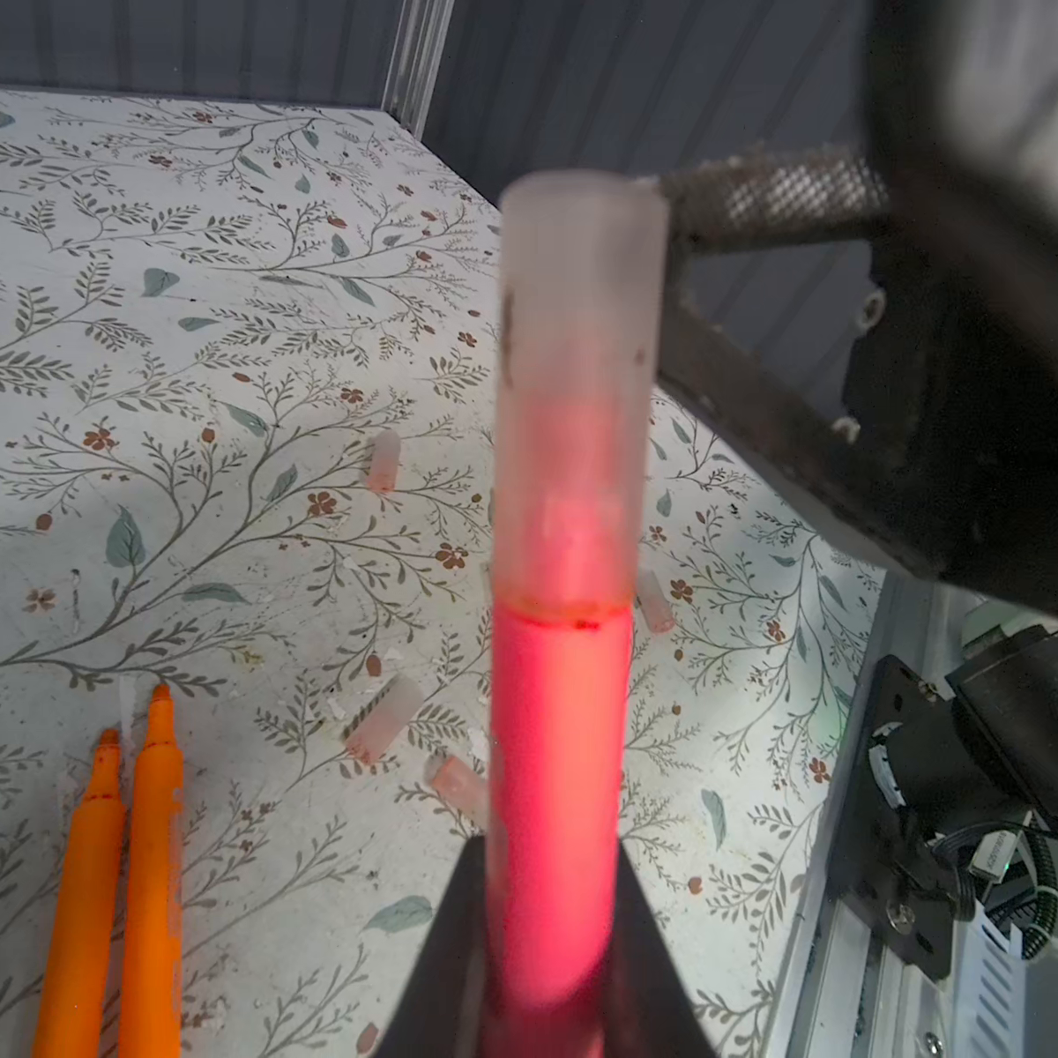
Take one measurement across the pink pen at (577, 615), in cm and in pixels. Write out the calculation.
Real size ~ 1.4 cm
Edge pixels: (493, 613), (632, 617)
Size in pixels = sqrt((632 - 493)**2 + (617 - 613)**2) = 139 px
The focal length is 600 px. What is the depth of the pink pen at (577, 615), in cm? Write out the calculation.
Distance = focal length * real size / size in pixels = 600 * 1.4 / 139 = 6.0 cm
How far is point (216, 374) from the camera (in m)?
0.347
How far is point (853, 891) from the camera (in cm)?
31.0
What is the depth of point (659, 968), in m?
0.062
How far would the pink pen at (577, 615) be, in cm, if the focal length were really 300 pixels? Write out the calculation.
Distance = focal length * real size / size in pixels = 300 * 1.4 / 139 = 3.0 cm
